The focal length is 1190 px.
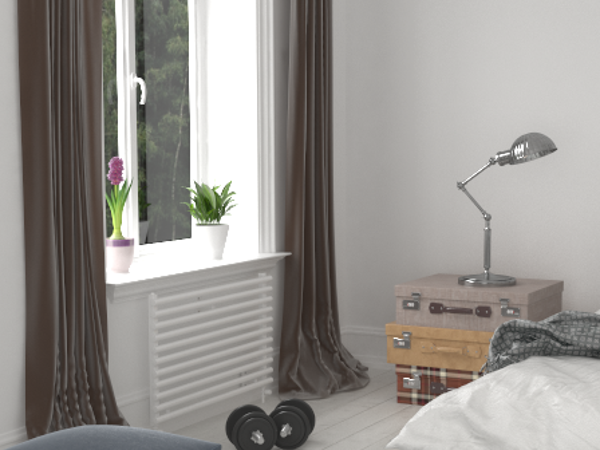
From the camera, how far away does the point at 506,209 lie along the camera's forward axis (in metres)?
5.89

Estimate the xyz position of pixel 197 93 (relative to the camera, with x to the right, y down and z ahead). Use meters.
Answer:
(-0.48, -0.63, 5.72)

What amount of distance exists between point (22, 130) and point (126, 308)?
35.8 inches

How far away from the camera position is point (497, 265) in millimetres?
5936

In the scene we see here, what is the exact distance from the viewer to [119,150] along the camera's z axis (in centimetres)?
526

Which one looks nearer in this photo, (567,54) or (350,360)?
(567,54)

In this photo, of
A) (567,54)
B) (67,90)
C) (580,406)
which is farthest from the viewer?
(567,54)

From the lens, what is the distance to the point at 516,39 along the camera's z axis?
229 inches

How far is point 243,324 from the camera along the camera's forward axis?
5300 mm

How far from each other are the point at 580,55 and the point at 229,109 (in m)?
1.70

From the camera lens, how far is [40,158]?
13.8 ft

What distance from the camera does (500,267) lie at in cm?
593

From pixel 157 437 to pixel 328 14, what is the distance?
3.08m

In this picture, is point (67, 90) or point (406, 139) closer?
point (67, 90)

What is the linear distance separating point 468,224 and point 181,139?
4.94 feet

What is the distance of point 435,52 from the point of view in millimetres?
6027

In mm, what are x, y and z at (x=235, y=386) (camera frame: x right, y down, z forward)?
(-295, 739, 5450)

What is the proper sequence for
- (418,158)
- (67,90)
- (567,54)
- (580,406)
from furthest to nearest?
(418,158), (567,54), (67,90), (580,406)

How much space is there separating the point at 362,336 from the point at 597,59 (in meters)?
1.91

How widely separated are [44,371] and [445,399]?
1487 mm

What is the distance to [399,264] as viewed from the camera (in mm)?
6208

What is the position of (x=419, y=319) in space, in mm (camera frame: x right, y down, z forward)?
(548, 431, 5393)

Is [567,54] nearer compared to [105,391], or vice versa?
[105,391]
